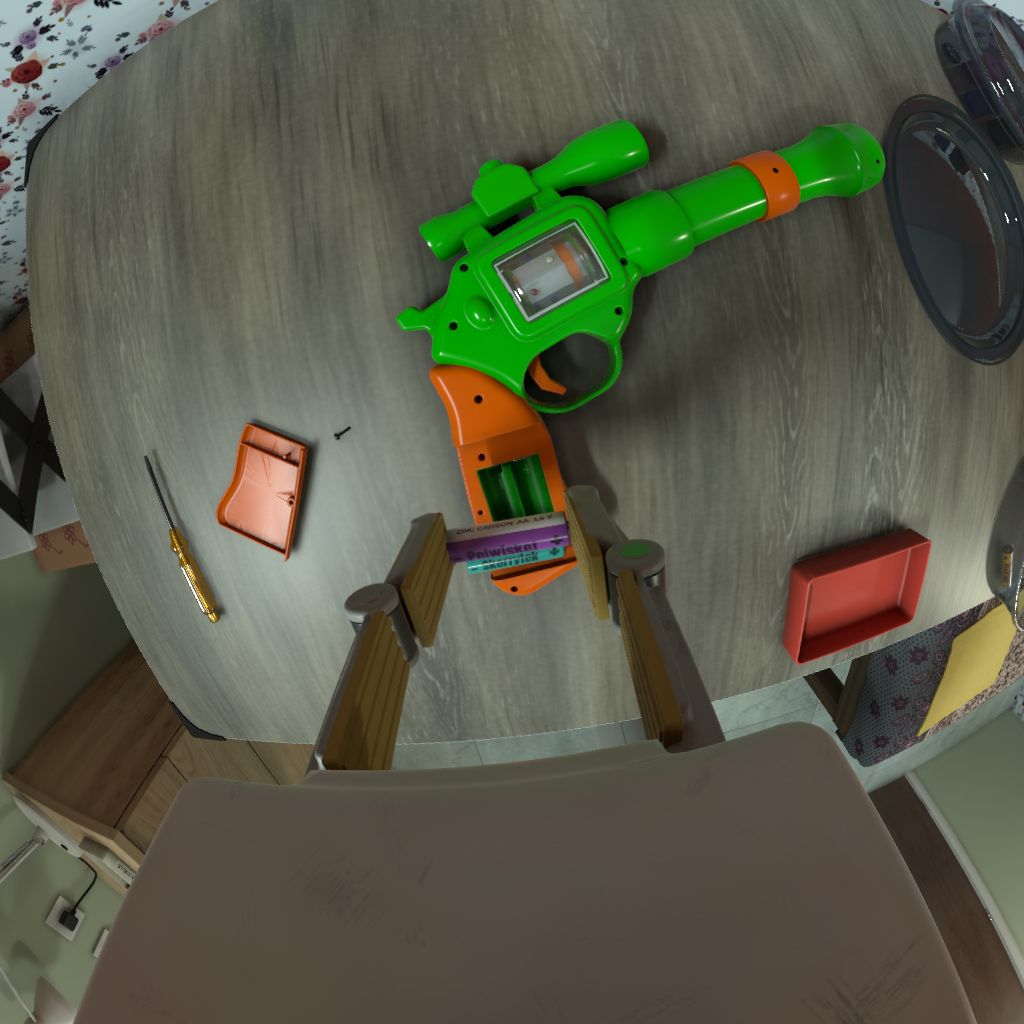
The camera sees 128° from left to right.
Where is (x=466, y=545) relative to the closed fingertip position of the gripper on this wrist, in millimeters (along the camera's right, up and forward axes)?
(-16, 0, 10)

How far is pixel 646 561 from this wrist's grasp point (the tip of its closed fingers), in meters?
0.066

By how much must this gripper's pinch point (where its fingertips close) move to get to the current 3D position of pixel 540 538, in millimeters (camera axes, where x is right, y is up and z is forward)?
(13, 3, 8)

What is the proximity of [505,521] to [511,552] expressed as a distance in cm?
1.3

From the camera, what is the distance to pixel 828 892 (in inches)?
0.96

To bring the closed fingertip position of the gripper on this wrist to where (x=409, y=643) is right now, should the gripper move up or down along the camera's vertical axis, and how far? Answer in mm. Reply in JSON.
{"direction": "down", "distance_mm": 27}

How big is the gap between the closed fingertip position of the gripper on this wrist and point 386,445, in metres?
0.111

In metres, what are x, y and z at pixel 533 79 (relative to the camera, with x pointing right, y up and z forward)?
(0.012, 0.233, 0.168)

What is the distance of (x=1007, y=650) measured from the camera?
0.628 meters

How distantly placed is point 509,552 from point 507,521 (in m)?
0.013

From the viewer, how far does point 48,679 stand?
1.860ft

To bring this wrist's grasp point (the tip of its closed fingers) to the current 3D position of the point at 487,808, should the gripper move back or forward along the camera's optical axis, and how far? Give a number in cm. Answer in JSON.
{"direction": "back", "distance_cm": 12.8}

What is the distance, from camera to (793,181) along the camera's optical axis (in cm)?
15.3

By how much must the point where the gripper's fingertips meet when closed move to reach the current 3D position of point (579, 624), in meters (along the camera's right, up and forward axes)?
(0.045, -0.059, 0.114)

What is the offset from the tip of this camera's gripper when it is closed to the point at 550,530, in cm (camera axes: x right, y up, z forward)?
(1.7, 0.6, 0.7)

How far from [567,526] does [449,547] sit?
0.048 metres

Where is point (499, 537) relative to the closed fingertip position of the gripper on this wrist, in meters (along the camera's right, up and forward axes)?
(-0.003, 0.003, 0.009)

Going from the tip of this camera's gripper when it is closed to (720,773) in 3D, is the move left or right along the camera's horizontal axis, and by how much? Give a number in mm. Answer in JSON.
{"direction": "right", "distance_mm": 25}

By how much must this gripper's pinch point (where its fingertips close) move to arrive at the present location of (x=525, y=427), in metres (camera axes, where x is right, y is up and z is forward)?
(0.008, 0.052, 0.038)

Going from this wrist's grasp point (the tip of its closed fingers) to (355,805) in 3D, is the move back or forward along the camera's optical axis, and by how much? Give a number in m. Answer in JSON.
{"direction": "back", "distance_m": 0.126}
